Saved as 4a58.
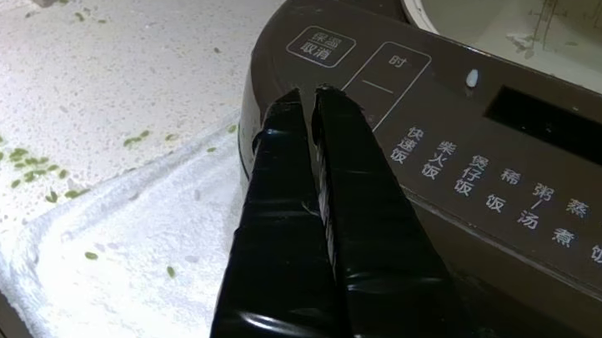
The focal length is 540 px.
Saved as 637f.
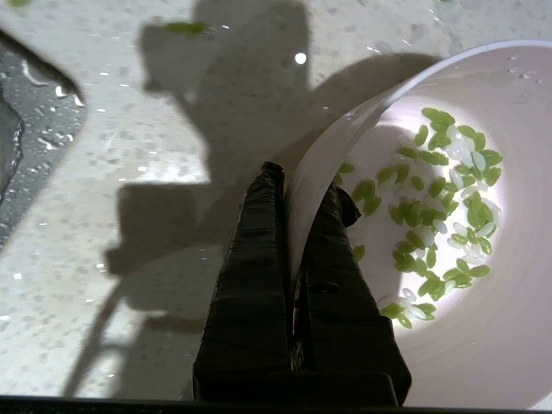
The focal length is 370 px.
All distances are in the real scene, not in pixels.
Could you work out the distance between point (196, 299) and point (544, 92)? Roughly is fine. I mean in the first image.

24 centimetres

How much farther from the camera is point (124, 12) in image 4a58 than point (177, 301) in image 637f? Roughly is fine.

39 centimetres

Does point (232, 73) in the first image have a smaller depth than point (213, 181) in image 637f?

No

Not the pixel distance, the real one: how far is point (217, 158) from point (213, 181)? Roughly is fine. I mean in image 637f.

1 centimetre

